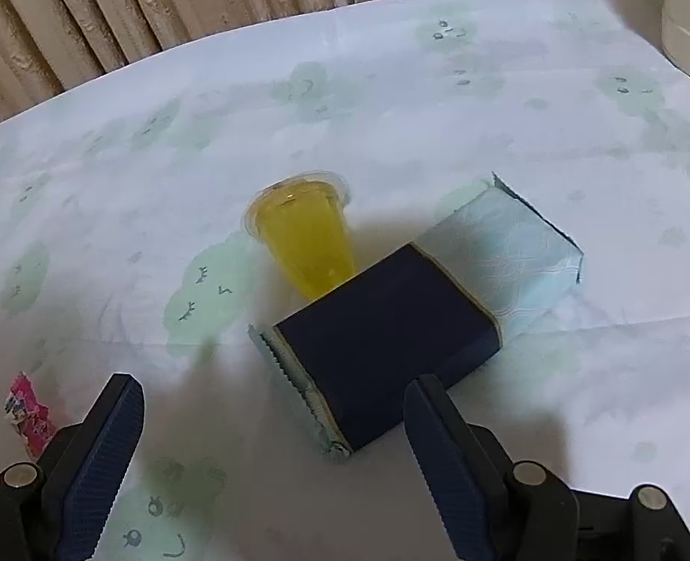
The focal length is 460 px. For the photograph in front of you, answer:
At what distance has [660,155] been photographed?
0.624ft

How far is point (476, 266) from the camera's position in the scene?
0.16 m

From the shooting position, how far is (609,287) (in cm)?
15.7

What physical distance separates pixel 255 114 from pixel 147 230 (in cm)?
11.7

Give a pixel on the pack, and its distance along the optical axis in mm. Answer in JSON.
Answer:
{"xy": [387, 360], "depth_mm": 143}

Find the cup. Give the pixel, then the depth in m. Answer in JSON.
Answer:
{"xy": [307, 239], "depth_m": 0.180}

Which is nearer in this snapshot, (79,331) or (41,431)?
(41,431)

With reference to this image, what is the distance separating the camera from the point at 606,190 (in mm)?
186

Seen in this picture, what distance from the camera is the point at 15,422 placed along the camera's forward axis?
160mm

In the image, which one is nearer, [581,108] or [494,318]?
[494,318]

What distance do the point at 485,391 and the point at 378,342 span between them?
1.57 inches

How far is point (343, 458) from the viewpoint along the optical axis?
142 millimetres

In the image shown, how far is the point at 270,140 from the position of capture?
0.903 feet

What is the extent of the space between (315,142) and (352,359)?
157 millimetres

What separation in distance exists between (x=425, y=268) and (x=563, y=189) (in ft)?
0.28

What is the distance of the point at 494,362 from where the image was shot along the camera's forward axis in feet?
0.49

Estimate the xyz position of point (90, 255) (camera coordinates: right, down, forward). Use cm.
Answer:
(-15.1, -1.4, 24.6)

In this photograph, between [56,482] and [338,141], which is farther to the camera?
[338,141]

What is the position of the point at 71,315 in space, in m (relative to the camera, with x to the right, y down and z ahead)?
(-0.145, 0.020, 0.216)
